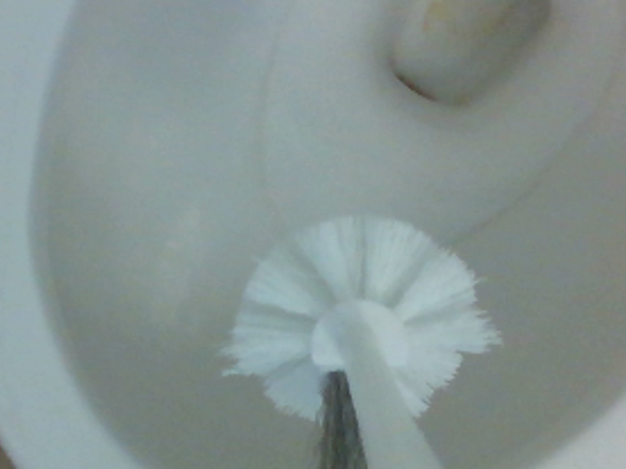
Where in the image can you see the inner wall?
(130, 207)

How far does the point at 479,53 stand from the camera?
84.0 centimetres

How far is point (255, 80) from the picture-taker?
725 mm

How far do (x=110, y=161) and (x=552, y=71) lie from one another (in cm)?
26.4

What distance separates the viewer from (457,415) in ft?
2.03

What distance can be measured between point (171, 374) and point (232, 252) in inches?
3.58

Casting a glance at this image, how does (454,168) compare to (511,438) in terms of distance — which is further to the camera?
(454,168)

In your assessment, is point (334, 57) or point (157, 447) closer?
point (157, 447)

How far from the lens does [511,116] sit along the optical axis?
2.542ft

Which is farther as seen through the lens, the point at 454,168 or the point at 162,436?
the point at 454,168

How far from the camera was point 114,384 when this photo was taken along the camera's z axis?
0.60 metres

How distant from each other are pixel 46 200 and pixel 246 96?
0.17m

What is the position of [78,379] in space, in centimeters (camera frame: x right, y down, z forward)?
(-9.8, 6.1, 56.7)

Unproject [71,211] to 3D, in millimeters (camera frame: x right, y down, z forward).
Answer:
(-109, -10, 616)

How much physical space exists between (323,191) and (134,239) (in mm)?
128

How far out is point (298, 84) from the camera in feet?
2.45

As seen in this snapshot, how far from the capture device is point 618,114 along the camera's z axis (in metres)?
0.71

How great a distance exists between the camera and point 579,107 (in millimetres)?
739
